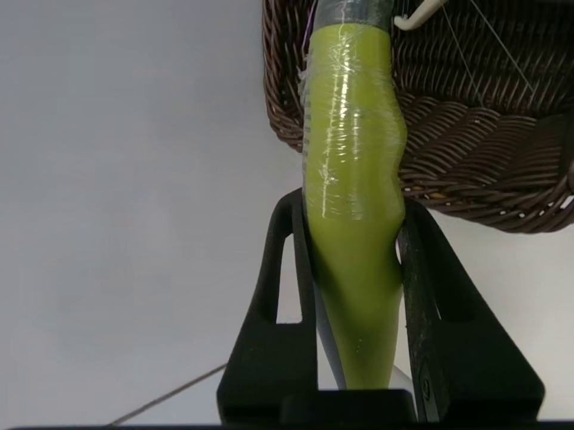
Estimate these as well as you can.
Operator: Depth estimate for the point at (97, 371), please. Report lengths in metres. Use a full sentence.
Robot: The distance from the camera to the point at (97, 371) is 0.291 metres.
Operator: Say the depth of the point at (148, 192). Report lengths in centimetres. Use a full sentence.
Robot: In this image, the depth of the point at (148, 192) is roughly 25.8 centimetres.
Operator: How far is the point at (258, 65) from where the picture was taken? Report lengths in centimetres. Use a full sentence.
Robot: The z-distance from the camera to the point at (258, 65) is 26.3 centimetres.
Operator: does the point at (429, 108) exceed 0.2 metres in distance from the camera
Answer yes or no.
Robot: yes
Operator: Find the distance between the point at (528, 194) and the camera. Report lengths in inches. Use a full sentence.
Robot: The camera sees the point at (528, 194) at a depth of 5.6 inches.
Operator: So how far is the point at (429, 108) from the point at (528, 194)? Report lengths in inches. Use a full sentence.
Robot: The straight-line distance between the point at (429, 108) and the point at (528, 194) is 4.9 inches.
